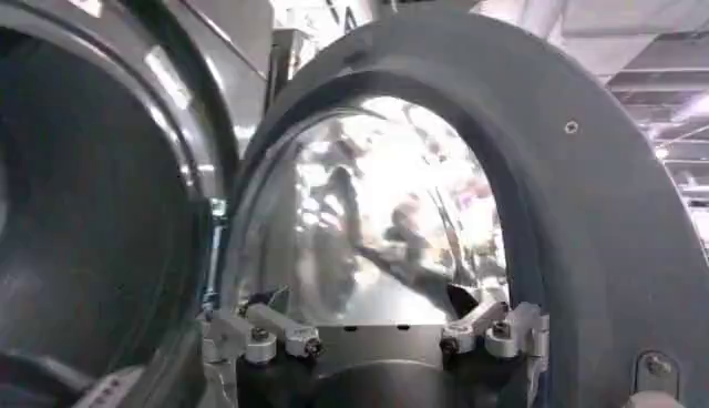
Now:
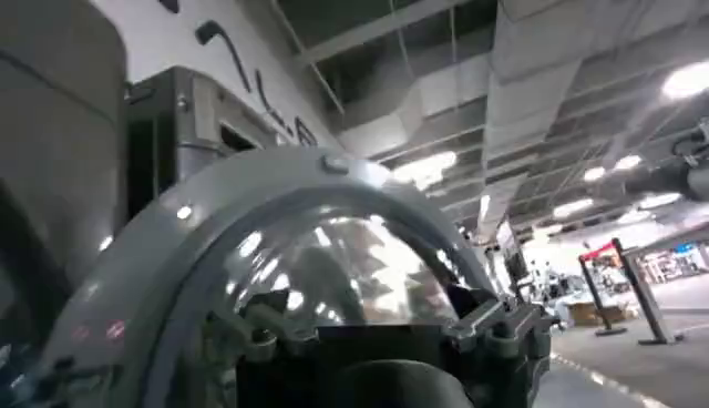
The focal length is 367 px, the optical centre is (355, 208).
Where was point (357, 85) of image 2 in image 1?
out of view
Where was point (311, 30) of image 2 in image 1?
out of view
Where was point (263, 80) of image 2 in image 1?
out of view
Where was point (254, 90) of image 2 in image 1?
out of view
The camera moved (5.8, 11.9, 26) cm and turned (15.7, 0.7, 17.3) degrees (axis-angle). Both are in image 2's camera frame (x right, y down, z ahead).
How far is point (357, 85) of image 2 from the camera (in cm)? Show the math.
Match in image 1: out of view, so can't triangulate
Depth ≈ 570.4 cm
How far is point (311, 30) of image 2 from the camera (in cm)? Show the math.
Match in image 1: out of view, so can't triangulate
Depth ≈ 439.5 cm
